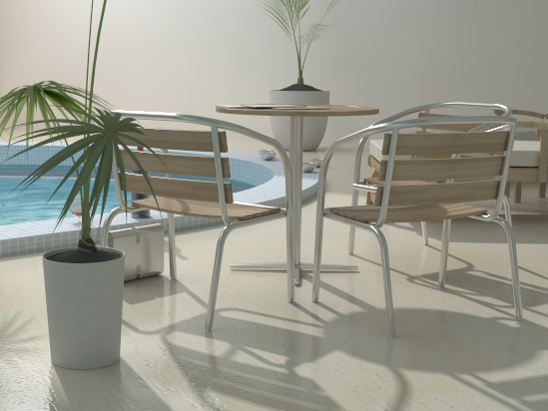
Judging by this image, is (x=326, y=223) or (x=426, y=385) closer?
(x=426, y=385)

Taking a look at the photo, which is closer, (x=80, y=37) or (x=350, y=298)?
(x=350, y=298)

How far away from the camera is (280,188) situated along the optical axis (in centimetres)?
602

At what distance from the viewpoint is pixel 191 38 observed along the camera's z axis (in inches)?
433

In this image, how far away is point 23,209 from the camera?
276 inches

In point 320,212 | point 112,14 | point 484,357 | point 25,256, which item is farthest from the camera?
point 112,14

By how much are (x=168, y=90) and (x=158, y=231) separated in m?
7.68

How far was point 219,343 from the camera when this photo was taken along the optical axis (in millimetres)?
2876

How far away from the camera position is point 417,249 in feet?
14.6

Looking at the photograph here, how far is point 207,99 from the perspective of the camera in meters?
11.0

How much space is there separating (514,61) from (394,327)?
23.8 feet

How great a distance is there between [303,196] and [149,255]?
236 cm

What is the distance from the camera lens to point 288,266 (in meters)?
3.37

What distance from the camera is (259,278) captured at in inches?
148

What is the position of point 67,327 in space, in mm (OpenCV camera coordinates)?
(-606, 358, 2569)

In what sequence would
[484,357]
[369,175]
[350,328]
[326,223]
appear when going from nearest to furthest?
[484,357]
[350,328]
[326,223]
[369,175]

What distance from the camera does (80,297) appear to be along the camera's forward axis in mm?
2548

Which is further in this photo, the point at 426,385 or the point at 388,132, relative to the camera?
the point at 388,132

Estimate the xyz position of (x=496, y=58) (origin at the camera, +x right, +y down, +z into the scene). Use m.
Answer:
(2.40, -1.59, 9.71)

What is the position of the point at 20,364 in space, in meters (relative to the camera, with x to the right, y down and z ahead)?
(-0.76, 0.48, 2.63)

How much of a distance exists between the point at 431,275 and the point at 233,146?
20.8 ft

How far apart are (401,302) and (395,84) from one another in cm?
699

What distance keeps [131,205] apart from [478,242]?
2033 millimetres
